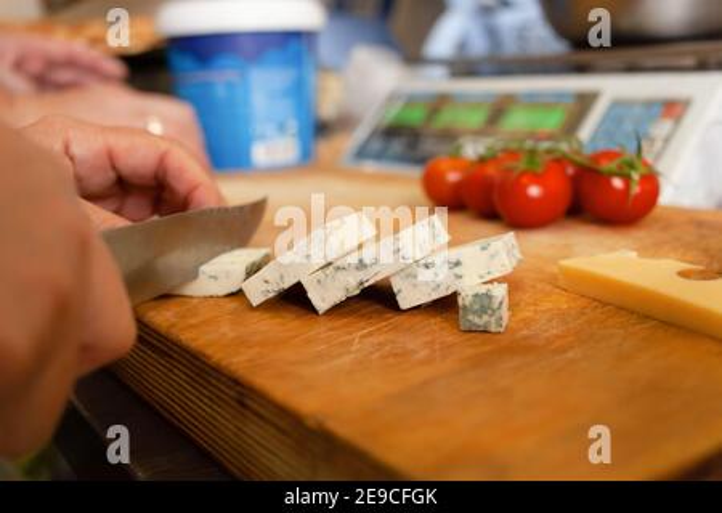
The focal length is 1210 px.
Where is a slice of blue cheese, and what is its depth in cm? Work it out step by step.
Location: (373, 263)
Edge pixels: (308, 297), (443, 226)
Size in pixels = √((443 − 308)² + (297 − 226)²) = 153 px
Real size ≈ 6.9 cm
Depth = focal length × real size / size in pixels = 1210 × 6.9 / 153 = 54.6 cm
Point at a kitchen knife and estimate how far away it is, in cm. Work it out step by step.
Location: (178, 246)
Edge pixels: (121, 268), (265, 207)
Size in pixels = √((265 − 121)² + (268 − 207)²) = 156 px
Real size ≈ 7.4 cm
Depth = focal length × real size / size in pixels = 1210 × 7.4 / 156 = 57.4 cm
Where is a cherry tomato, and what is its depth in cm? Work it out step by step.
Location: (618, 189)
Edge pixels: (580, 181), (657, 197)
Size in pixels = √((657 − 580)² + (197 − 181)²) = 79 px
Real size ≈ 4.5 cm
Depth = focal length × real size / size in pixels = 1210 × 4.5 / 79 = 68.9 cm
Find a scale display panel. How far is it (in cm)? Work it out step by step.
Location: (462, 117)
Edge pixels: (356, 146), (594, 98)
Size in pixels = √((594 − 356)² + (146 − 98)²) = 243 px
Real size ≈ 18.5 cm
Depth = focal length × real size / size in pixels = 1210 × 18.5 / 243 = 92.1 cm
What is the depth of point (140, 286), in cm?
56.5
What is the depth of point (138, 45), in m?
1.129
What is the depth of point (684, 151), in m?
0.746
